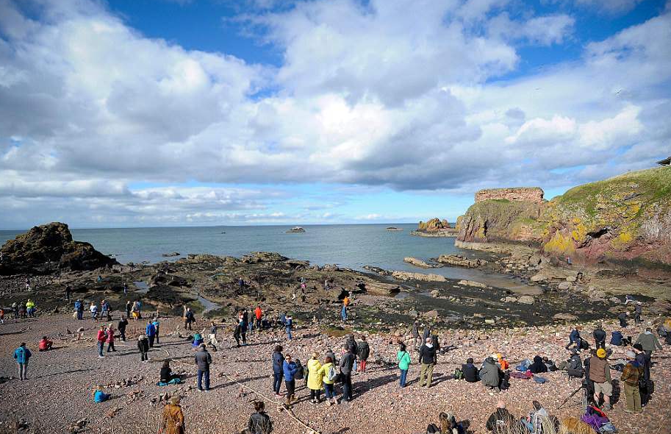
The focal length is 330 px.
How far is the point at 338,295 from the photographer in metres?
35.6

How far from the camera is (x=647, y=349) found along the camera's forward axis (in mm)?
14213

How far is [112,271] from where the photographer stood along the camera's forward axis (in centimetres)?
5137

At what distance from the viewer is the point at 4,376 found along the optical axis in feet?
46.1

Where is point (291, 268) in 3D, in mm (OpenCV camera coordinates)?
(-7405, 8617, 54861)

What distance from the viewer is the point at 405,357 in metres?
12.2

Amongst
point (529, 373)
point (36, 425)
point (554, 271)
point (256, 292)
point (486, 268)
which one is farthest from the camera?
point (486, 268)

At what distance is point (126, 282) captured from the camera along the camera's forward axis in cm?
4329

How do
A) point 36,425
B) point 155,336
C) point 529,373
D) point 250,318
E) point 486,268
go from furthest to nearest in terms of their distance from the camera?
point 486,268 → point 250,318 → point 155,336 → point 529,373 → point 36,425

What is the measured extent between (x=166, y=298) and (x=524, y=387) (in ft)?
112

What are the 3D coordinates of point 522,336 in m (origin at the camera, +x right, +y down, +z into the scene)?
(11.98, 7.71, 21.15)

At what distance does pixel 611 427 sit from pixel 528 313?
23.2m

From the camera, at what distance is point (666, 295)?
1248 inches

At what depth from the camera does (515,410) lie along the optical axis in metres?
10.5

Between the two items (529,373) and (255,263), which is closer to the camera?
(529,373)

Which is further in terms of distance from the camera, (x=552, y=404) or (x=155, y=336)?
(x=155, y=336)

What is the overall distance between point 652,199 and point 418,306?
35811 mm

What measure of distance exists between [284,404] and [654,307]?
3411cm

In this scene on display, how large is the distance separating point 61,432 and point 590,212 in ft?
197

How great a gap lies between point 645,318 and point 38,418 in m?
36.9

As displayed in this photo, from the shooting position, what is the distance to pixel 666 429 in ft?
28.2

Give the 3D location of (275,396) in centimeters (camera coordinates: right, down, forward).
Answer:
(-225, 669, 1217)

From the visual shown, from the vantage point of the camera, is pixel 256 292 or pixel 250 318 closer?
pixel 250 318
